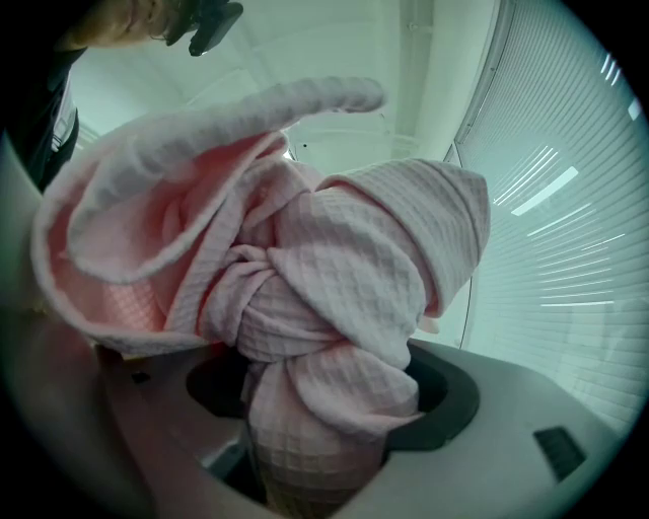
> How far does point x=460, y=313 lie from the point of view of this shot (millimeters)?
566mm.
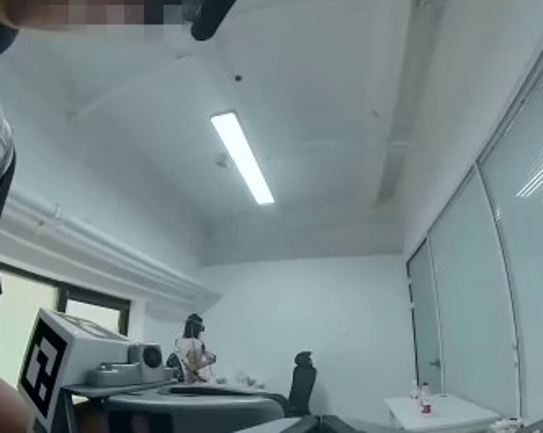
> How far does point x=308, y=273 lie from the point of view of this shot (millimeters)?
3358mm.
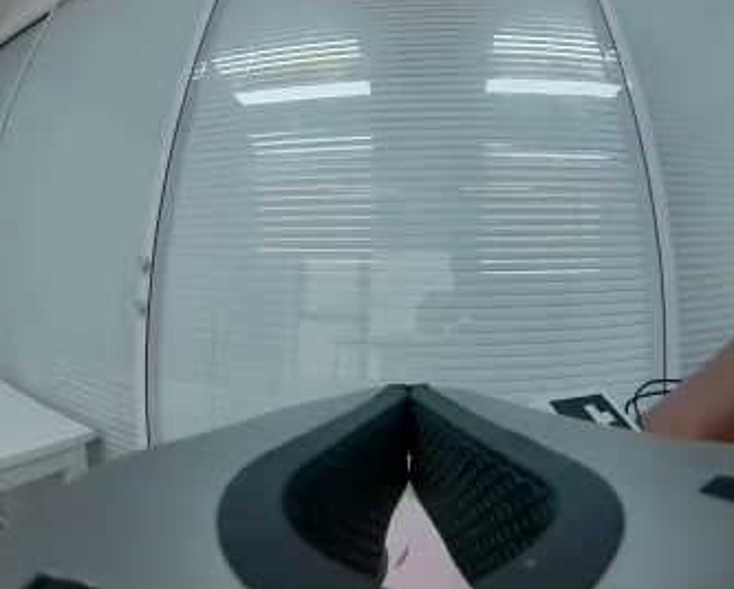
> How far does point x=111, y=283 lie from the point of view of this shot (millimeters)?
744mm.
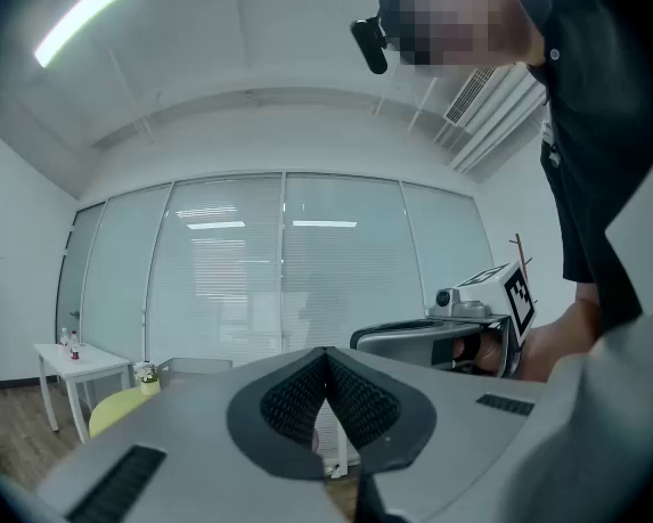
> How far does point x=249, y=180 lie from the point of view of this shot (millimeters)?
1340mm.
